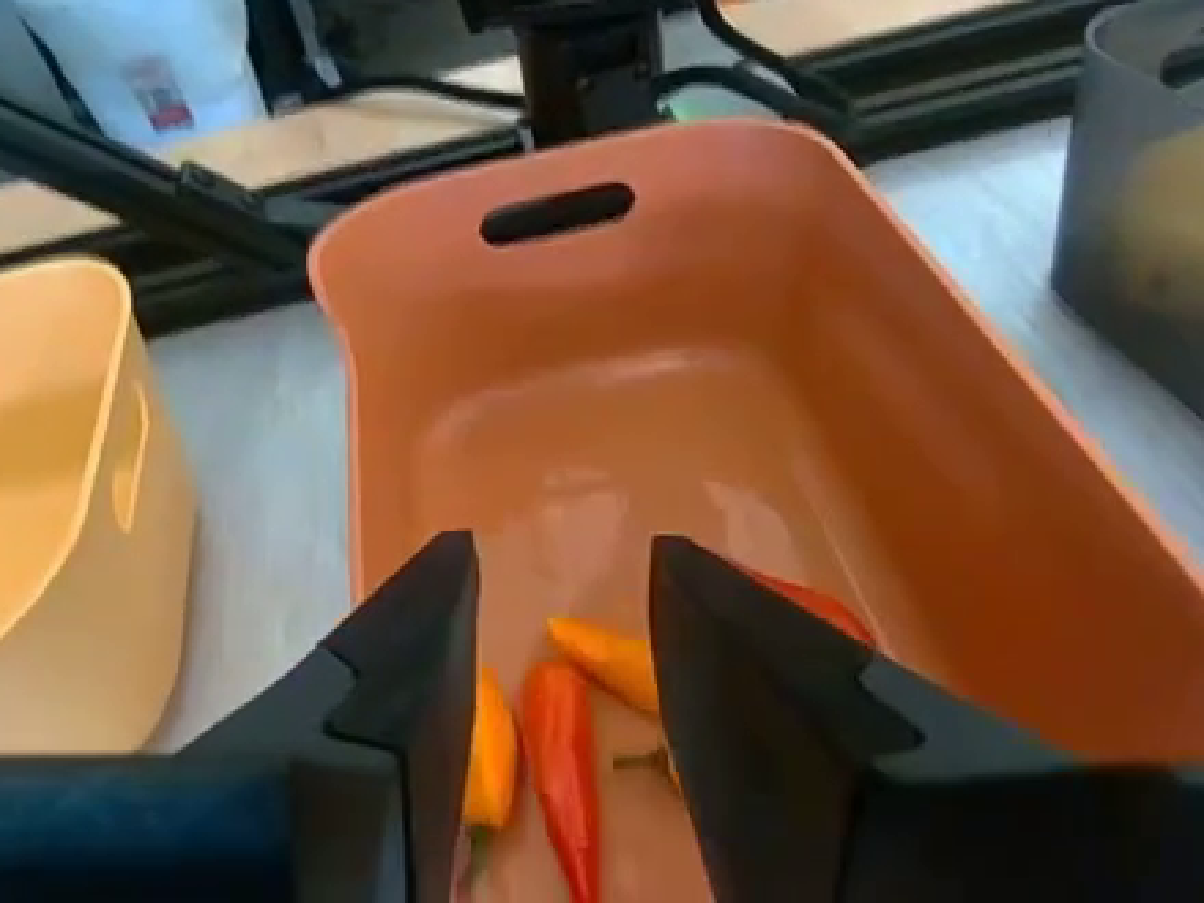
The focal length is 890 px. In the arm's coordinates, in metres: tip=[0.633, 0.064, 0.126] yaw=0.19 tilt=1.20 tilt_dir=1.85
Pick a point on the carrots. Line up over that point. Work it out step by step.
Carrots: pixel (551, 712)
Where the gripper would land: (663, 901)
Gap right in the image ≈ -0.019 m
Gap up in the image ≈ 0.039 m
Image right, in the arm's axes = (cos(yaw), sin(yaw)) = (cos(0.19), sin(0.19)) = (0.982, 0.189)
Image up, in the arm's axes = (-sin(yaw), cos(yaw)) = (-0.189, 0.982)
Move = gap right · image right + gap up · image up = -0.019 · (0.982, 0.189) + 0.039 · (-0.189, 0.982) = (-0.026, 0.035) m
Goal = tip + move = (0.633, 0.064) + (-0.026, 0.035) = (0.607, 0.099) m
Distance to move = √((-0.026)² + 0.035²) = 0.044 m
Lined up before the move (within 0.02 m)? 0.044 ≥ 0.02, so no
